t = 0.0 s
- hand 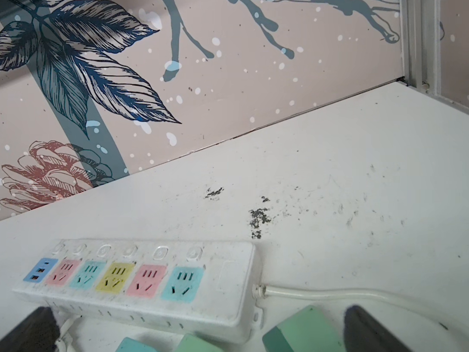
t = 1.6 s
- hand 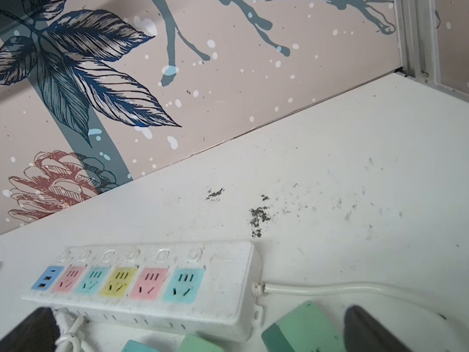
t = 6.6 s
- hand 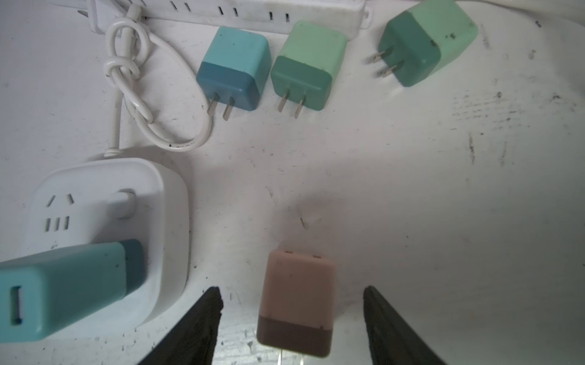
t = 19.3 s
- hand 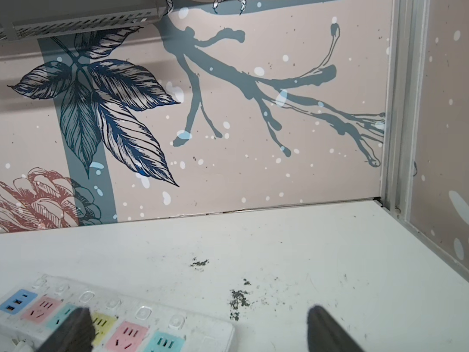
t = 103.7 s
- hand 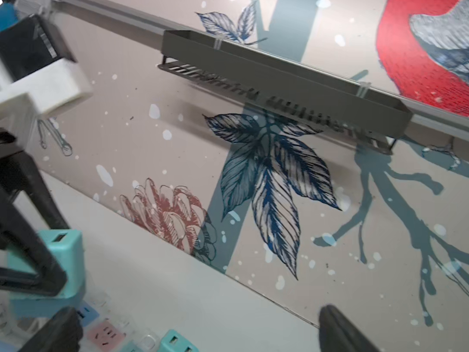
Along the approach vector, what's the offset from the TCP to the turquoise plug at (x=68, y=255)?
Approx. 73 mm.
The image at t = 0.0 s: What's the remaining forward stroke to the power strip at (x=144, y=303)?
Approx. 117 mm.
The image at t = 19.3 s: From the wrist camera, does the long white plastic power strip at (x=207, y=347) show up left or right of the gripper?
Right.
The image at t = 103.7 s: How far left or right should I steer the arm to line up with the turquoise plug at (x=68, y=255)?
79 mm left.
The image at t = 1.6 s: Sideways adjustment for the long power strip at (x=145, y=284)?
51 mm left.
